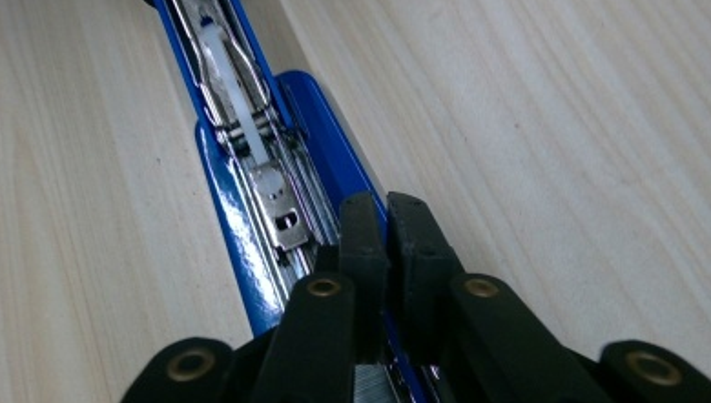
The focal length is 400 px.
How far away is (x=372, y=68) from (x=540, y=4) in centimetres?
6.6

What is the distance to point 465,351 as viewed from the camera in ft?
0.21

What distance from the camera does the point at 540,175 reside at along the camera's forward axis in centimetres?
13.6

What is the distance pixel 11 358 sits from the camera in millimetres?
142

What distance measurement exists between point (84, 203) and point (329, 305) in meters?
0.13

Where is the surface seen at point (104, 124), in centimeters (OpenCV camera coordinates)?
(-10.1, -3.1, 15.5)

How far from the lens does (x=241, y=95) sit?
11.8cm

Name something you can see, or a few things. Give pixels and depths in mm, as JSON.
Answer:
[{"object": "open stapler", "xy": [234, 192], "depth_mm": 132}]

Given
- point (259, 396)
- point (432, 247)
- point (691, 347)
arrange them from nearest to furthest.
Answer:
point (259, 396) < point (432, 247) < point (691, 347)

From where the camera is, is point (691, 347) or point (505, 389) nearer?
point (505, 389)

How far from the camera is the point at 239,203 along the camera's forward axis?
0.431 ft

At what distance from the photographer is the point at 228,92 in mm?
118

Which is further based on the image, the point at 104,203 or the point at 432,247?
the point at 104,203

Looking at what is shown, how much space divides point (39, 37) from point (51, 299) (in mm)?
113

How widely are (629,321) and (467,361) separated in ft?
0.31

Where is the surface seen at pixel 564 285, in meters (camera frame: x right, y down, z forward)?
(0.067, 0.027, 0.129)

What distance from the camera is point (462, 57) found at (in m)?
0.15

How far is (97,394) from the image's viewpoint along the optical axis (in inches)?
5.37
